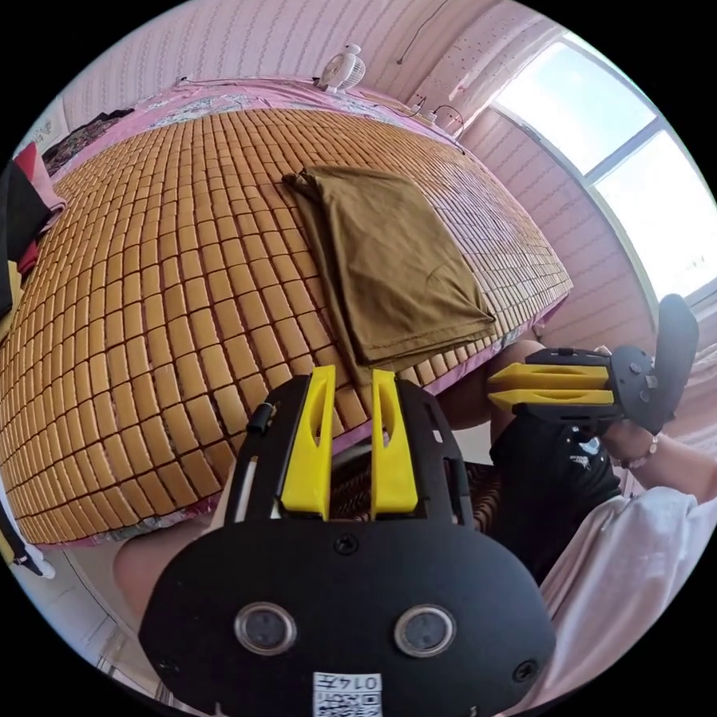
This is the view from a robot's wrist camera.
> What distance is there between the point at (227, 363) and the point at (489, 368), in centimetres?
45.1cm
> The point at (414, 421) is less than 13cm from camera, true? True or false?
true
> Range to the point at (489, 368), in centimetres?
41.5cm
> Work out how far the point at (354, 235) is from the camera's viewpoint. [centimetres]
26.3cm
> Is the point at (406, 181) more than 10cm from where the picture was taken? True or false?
true
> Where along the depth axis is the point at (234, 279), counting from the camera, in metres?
0.200m
